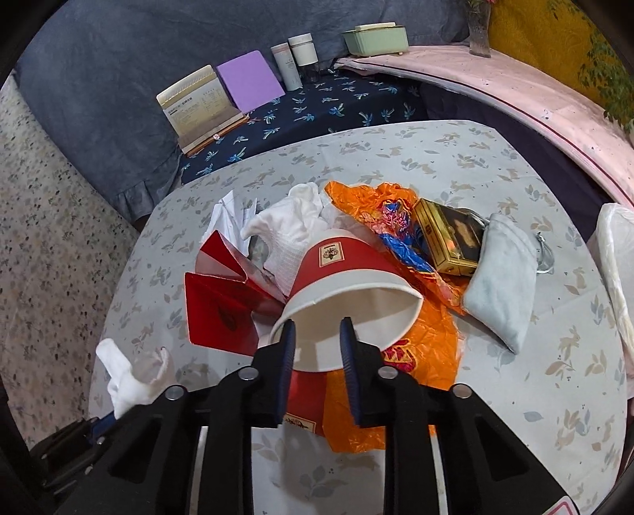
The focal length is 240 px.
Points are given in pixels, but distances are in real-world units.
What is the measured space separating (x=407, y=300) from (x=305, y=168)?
0.27 m

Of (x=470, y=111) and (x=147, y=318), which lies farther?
(x=470, y=111)

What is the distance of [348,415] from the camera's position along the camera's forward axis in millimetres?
116

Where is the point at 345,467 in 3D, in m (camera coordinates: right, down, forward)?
(0.018, 0.140, 0.128)

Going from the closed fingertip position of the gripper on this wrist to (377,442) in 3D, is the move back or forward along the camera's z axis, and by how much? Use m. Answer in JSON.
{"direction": "back", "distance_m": 0.025}

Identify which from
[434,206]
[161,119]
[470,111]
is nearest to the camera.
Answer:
[434,206]

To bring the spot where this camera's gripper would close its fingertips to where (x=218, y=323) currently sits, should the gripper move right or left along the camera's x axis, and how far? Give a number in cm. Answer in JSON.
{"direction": "left", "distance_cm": 6.5}

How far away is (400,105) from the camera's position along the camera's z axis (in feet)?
1.88

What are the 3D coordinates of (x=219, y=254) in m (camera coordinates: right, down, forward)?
(-0.062, -0.007, 0.144)

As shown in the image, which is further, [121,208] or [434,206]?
[121,208]

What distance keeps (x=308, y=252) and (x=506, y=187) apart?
0.24m

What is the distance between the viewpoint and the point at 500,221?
15.3 centimetres

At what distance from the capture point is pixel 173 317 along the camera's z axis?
243mm

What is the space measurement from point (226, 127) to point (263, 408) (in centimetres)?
74.3

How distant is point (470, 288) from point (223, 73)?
915 millimetres

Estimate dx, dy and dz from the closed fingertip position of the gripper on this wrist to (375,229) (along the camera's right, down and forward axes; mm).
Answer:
(33, -59, 17)

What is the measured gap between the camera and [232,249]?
15.2 centimetres

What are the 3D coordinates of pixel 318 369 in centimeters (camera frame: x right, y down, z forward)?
(0.0, 6.0, 13.5)

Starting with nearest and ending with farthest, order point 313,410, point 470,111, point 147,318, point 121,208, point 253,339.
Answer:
point 313,410 → point 253,339 → point 147,318 → point 470,111 → point 121,208

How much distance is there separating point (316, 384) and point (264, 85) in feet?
2.86

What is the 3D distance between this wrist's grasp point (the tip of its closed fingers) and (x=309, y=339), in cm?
1.7

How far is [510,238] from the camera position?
0.474 feet

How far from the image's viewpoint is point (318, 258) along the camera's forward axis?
5.73 inches

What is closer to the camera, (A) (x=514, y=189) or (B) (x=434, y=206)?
(B) (x=434, y=206)

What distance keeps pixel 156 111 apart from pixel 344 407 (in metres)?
0.91

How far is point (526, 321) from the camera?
0.14m

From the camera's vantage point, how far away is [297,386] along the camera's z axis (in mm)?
140
